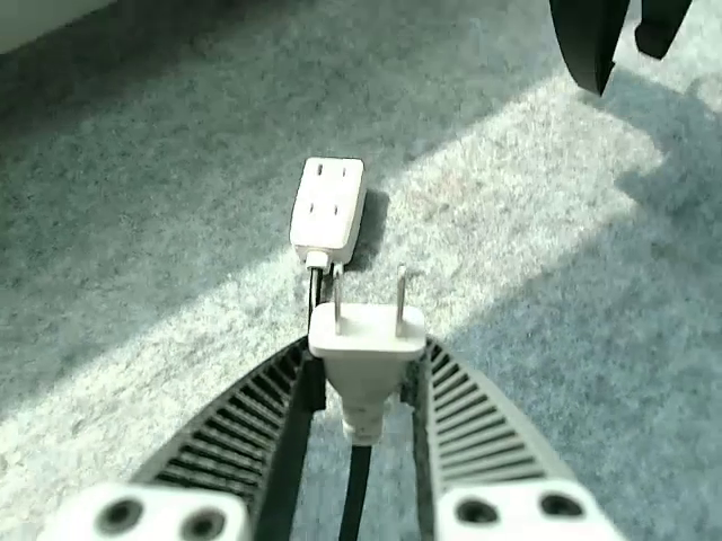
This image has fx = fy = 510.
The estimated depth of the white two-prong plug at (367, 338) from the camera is 11.6 centimetres.
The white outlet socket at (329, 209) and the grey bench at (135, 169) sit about 13.1 centimetres from each other.
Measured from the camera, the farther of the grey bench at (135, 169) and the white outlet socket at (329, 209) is the grey bench.
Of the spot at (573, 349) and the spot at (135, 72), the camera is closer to the spot at (573, 349).
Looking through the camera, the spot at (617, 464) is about 19.3 centimetres away.
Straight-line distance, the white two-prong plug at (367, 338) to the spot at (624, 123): 23.3 centimetres.
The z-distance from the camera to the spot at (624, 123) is 27.6 centimetres.
